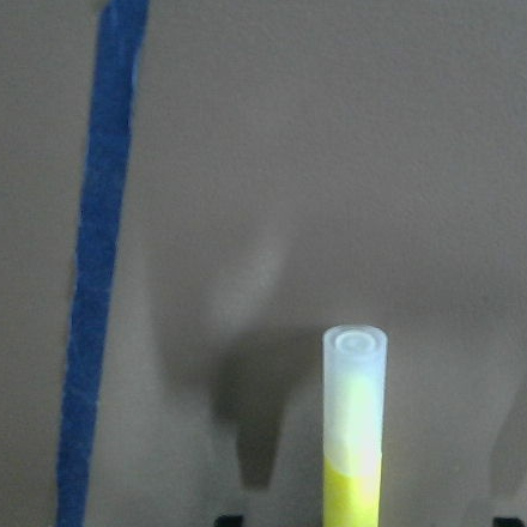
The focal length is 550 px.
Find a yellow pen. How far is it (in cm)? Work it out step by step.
Position in the image: (353, 432)
Edge pixels: (323, 426), (382, 426)
Size in pixels = 382 - 323 = 59 px
True size ≈ 1.5 cm
Distance from the camera = focal length × true size / size in pixels = 550 × 1.5 / 59 = 14.0 cm
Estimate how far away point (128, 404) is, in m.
0.154
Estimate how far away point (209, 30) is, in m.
0.119
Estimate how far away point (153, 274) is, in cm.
14.0
